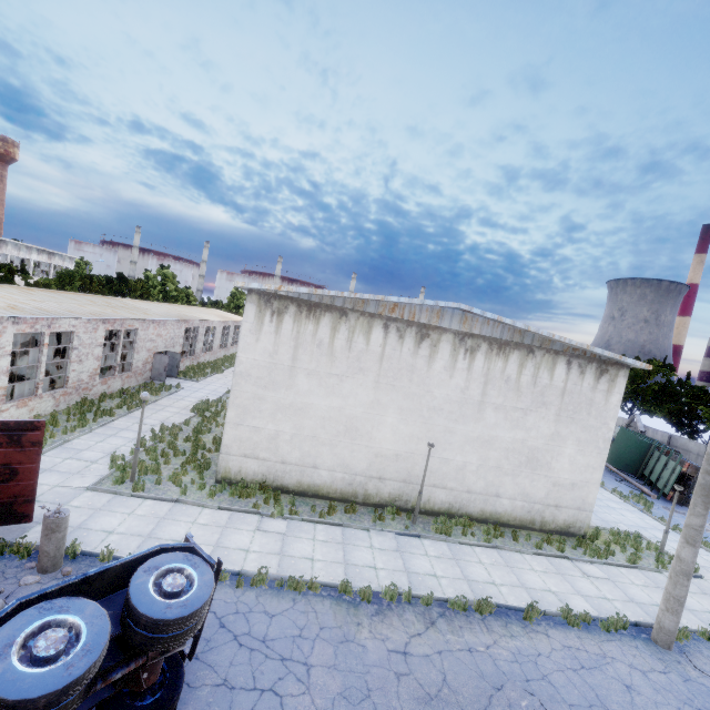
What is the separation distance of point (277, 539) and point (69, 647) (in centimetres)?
740

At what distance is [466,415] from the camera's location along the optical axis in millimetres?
14961

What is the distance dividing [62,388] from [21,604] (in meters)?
17.9

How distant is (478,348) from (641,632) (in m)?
10.1

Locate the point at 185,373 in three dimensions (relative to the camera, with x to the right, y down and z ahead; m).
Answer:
(-15.47, 1.67, 32.47)

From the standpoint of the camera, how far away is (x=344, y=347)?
46.9 ft

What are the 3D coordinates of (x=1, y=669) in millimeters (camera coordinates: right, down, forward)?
(-4051, 3606, 4070)

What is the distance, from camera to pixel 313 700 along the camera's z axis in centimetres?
695

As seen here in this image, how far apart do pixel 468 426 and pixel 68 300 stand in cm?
2529

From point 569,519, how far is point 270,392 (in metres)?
14.3

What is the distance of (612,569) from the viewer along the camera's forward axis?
1384 centimetres

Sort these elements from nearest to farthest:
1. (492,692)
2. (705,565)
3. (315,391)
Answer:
(492,692) → (315,391) → (705,565)

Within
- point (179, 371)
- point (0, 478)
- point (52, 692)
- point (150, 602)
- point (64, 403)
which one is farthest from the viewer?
point (179, 371)

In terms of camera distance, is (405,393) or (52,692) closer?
(52,692)

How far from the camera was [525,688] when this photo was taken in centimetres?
805

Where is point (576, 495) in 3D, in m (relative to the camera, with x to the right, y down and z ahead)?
(9.78, 6.20, 15.68)

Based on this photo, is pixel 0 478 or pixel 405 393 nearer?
pixel 0 478

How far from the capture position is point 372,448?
582 inches

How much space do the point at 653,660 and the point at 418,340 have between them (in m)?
11.6

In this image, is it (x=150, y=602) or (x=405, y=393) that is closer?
(x=150, y=602)

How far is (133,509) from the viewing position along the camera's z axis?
11.7m

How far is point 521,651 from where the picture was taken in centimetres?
909

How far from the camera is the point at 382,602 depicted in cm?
980
